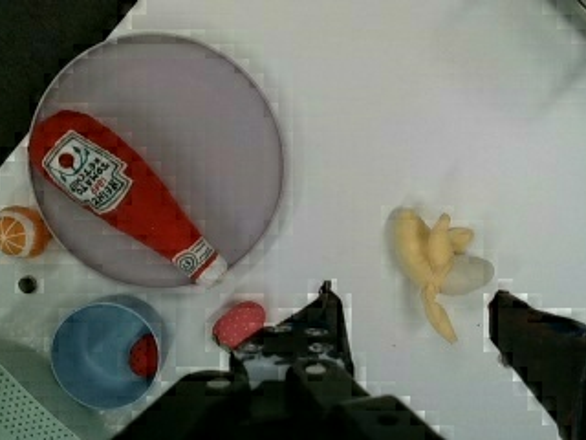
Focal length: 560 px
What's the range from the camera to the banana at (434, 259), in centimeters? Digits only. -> 55
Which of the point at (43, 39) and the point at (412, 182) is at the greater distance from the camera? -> point at (43, 39)
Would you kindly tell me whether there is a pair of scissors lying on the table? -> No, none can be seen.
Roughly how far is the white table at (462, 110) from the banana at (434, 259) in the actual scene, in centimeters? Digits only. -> 16
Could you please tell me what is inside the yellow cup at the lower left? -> The cup is blue; it holds a small red object.
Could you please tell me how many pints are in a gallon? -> Eight pints.
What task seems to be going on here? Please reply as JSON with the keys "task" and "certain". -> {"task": "tabletop pick-and-place with toy food and dishes", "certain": false}
